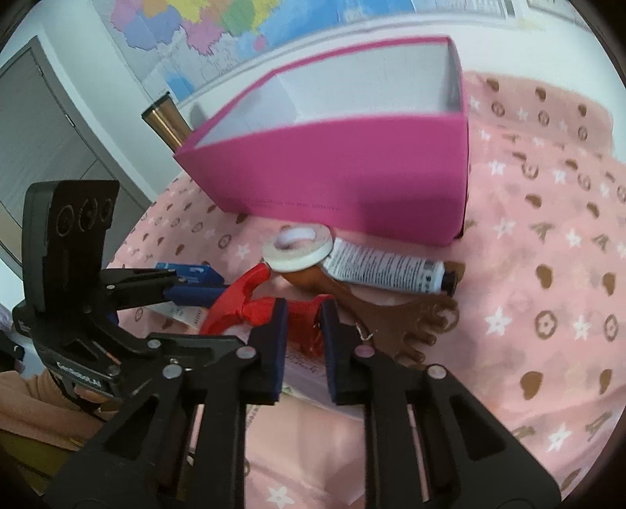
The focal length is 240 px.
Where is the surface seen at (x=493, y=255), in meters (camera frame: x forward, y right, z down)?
(0.133, 0.135, 0.007)

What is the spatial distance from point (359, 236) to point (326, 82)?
0.274 m

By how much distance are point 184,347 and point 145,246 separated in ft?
1.151

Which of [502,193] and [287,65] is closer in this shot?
[502,193]

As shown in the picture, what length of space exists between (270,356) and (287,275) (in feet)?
0.361

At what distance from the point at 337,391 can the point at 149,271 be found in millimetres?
187

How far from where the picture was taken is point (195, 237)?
0.306m

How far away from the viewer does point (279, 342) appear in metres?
0.085

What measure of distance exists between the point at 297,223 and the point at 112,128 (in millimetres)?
1311

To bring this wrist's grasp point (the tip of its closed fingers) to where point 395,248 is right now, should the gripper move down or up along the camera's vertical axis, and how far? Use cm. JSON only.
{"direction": "up", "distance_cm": 3.5}

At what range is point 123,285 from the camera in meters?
0.144

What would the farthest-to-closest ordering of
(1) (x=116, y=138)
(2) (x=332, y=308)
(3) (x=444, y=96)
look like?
(1) (x=116, y=138)
(3) (x=444, y=96)
(2) (x=332, y=308)

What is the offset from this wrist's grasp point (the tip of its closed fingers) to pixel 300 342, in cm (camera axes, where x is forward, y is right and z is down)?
(-0.9, -0.3, 1.5)

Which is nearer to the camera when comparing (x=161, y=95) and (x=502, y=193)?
(x=502, y=193)

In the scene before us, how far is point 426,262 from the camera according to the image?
0.137 m

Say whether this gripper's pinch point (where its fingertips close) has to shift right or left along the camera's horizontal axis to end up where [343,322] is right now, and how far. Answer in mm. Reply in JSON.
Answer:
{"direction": "right", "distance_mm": 26}

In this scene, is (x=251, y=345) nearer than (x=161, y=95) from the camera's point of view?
Yes

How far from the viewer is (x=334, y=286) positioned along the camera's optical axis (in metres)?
0.169

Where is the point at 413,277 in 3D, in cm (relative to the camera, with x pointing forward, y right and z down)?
(13.7, 6.8, 2.0)

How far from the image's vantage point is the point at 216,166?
214mm

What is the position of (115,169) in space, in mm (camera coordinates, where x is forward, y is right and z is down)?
(1047, -1115, -451)

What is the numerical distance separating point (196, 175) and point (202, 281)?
0.416 feet

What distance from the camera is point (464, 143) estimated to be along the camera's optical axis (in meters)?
0.086

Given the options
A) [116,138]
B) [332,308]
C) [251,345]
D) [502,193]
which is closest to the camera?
[251,345]

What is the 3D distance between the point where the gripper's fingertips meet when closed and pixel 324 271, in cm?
5.7

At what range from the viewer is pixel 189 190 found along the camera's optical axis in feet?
1.397

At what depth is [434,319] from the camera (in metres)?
0.125
